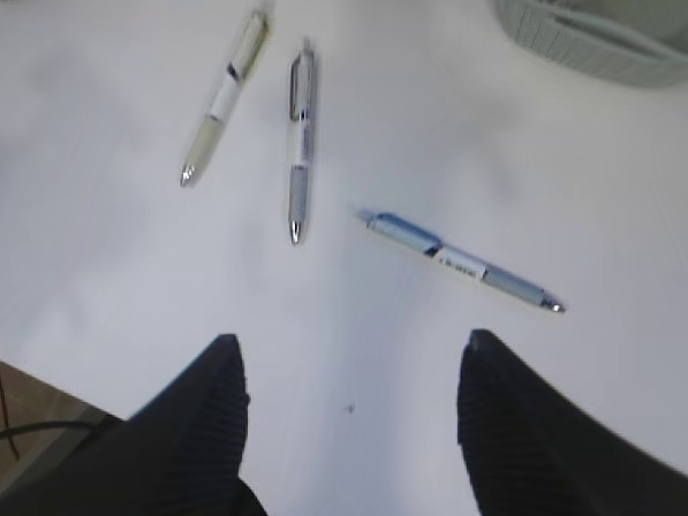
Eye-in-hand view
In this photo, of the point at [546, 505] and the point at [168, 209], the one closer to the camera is the point at [546, 505].
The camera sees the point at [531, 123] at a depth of 15 inches.
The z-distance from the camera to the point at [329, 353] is 15 inches.
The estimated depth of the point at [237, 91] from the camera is 16 inches.
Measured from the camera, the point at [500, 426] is 4 inches away.
